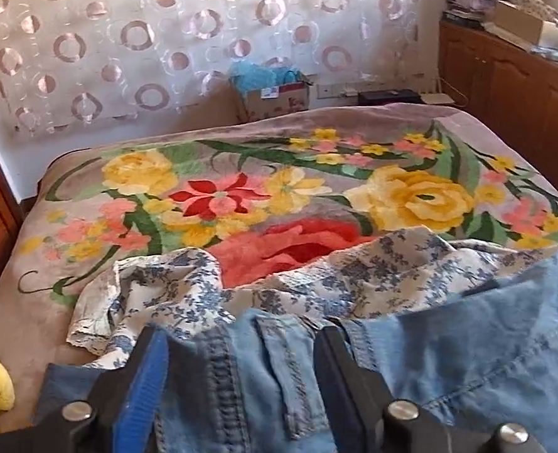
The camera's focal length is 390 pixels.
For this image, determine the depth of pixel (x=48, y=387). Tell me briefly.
Somewhere near 7.1 inches.
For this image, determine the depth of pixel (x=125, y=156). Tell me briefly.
Somewhere near 41.0 inches.
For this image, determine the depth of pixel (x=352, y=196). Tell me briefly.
Somewhere near 35.5 inches.
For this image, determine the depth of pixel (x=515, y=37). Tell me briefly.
Somewhere near 52.9 inches.
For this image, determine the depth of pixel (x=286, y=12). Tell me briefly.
Somewhere near 64.0 inches.
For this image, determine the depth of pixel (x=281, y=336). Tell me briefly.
Somewhere near 6.9 inches.
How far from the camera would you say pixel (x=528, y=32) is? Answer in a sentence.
The depth is 50.0 inches.
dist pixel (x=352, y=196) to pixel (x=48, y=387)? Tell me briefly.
About 31.6 inches apart.
